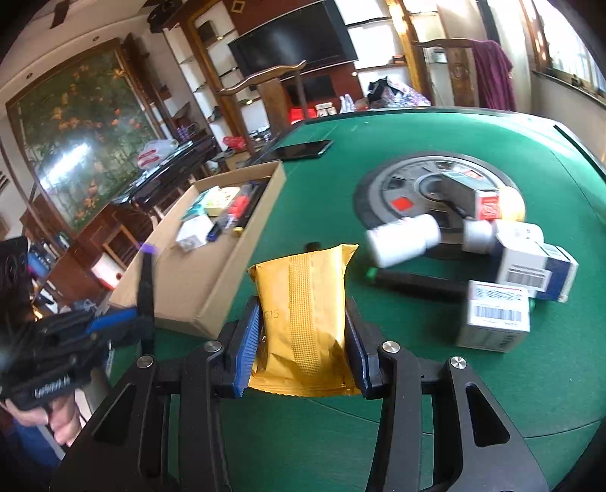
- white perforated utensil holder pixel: not in frame
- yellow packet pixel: (x=305, y=303)
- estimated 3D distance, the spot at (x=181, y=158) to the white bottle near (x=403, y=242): 68.4 in
